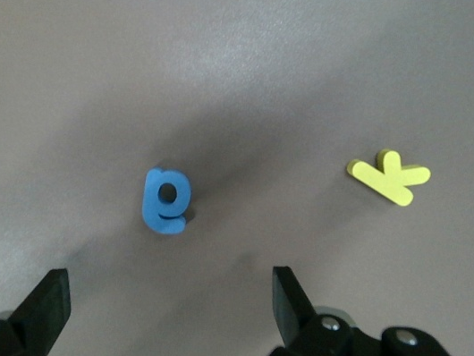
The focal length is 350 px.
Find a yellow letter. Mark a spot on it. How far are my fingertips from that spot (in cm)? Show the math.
Where the fingertips would meet: pixel (171, 272), depth ≈ 16.4 cm
Yellow letter: pixel (390, 176), depth ≈ 16.7 cm
Forward = object depth - fingertip depth = 16.7 - 16.4 = 0.3 cm
Right of the fingertips ≈ 10.6 cm
Down from the fingertips ≈ -4.5 cm
Distance = √(forward² + right² + down²) = √(0.3² + 10.6² + (-4.5)²) = 11.5 cm
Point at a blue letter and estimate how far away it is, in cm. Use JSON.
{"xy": [166, 200], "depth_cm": 18.2}
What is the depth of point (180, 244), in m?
0.186
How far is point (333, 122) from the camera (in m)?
0.173
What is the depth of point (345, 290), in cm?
18.3
